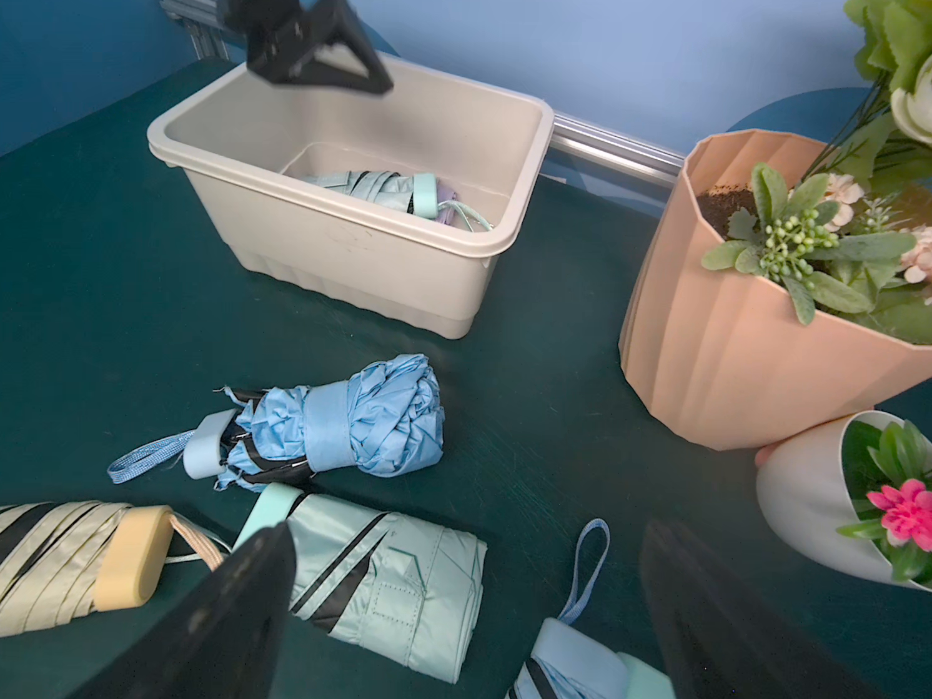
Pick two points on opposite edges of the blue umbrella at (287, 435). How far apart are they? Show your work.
True span ≈ 25.4 cm
Edges: (108, 468), (441, 407)
Span in pixels = sqrt((441 - 108)^2 + (468 - 407)^2) = 339 px
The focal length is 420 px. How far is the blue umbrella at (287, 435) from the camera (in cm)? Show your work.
Depth = focal length * true span / span in pixels = 420 * 25.4 / 339 = 31.5 cm
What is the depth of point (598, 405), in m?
0.391
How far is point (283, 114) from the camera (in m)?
0.436
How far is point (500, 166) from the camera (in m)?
0.449
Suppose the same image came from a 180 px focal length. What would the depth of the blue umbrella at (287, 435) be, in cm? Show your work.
Depth = focal length * true span / span in pixels = 180 * 25.4 / 339 = 13.5 cm
